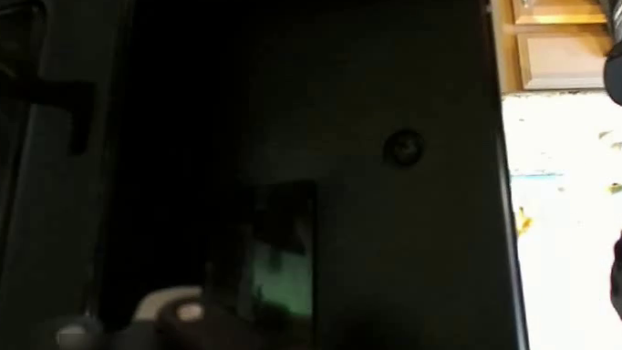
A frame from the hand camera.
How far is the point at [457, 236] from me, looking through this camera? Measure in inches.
The depth is 6.9 in.
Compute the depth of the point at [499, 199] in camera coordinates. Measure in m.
About 0.174 m.
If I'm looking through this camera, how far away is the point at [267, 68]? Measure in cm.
That's 22.1 cm.
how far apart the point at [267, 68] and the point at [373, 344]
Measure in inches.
Roughly 3.8 in in a straight line.
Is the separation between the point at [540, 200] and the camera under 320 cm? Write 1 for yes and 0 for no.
1
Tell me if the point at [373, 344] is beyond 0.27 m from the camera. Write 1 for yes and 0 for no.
0
